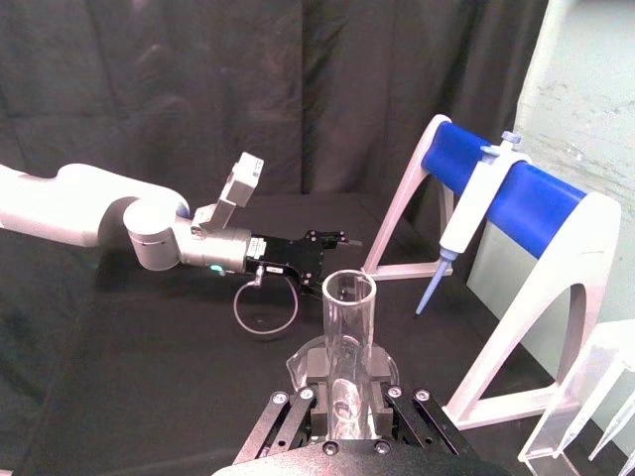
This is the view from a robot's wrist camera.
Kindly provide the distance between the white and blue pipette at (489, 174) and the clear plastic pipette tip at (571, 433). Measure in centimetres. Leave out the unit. 26.1
